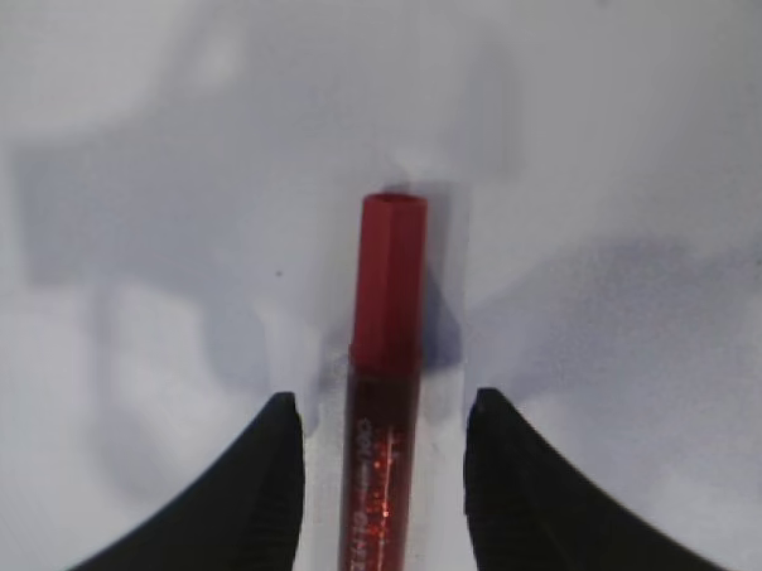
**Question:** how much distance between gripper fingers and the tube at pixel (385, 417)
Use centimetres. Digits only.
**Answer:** 0.7

